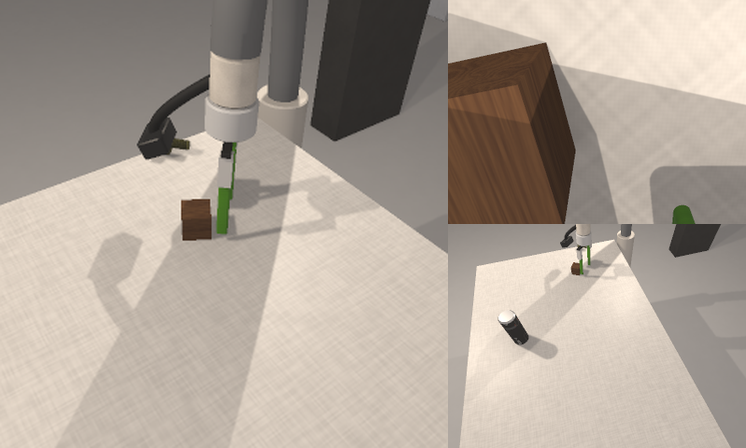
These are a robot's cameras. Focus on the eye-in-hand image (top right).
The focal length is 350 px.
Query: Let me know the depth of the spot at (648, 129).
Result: Close to 115 millimetres.
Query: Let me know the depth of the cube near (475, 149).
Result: Close to 76 millimetres.
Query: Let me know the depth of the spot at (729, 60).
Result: Close to 105 millimetres.
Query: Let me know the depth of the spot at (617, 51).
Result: Close to 104 millimetres.
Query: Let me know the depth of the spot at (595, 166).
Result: Close to 121 millimetres.
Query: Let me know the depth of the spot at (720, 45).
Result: Close to 103 millimetres.
